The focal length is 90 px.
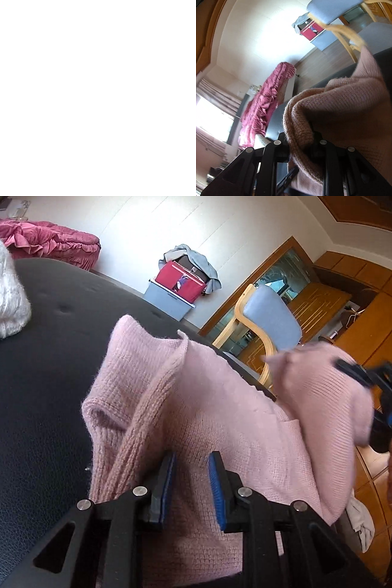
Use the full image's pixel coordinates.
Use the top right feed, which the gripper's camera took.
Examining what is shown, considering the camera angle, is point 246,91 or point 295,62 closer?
point 295,62

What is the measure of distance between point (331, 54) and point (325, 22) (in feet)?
3.769

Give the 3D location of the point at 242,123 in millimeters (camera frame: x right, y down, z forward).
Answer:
(-1480, 733, 2301)

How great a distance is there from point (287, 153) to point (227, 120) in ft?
10.317

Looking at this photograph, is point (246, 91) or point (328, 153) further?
point (246, 91)

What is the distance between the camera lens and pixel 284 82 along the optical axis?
5.123 ft

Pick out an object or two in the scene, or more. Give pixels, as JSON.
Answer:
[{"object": "sunlit curtained window", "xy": [210, 111]}]

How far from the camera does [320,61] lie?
65.40 inches

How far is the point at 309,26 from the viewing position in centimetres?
136.1

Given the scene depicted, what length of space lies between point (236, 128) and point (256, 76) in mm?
1890

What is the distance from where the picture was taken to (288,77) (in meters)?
1.663

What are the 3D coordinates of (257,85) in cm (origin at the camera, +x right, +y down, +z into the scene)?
(-144.7, -48.6, 343.4)

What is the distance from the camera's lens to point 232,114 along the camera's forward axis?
2.481 metres

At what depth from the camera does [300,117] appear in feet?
0.310

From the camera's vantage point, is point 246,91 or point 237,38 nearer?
point 237,38

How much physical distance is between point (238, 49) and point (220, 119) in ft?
7.410

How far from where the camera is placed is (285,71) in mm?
1709

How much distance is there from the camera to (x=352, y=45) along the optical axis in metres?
0.488
